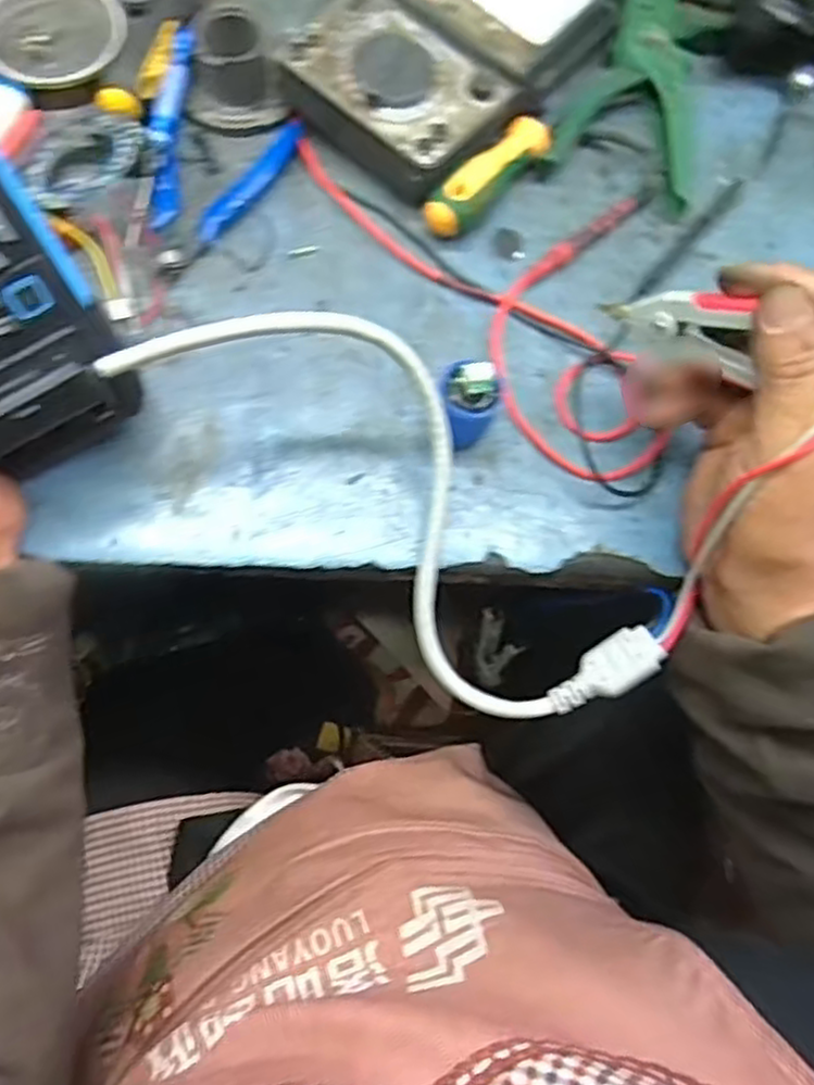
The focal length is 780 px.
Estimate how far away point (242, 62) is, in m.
0.417
